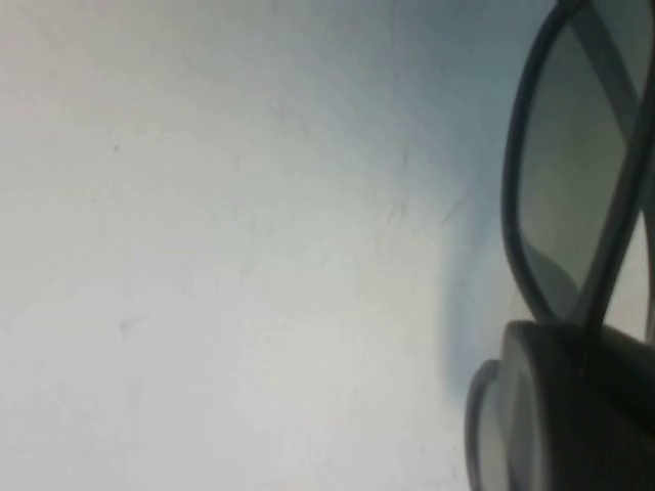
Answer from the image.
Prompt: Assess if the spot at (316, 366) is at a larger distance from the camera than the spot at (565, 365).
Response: Yes

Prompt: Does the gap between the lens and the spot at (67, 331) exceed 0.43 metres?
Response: No

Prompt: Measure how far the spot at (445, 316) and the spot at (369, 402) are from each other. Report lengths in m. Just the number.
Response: 0.040

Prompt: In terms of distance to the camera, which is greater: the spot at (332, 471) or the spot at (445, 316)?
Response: spot at (332, 471)

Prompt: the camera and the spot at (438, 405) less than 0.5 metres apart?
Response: Yes

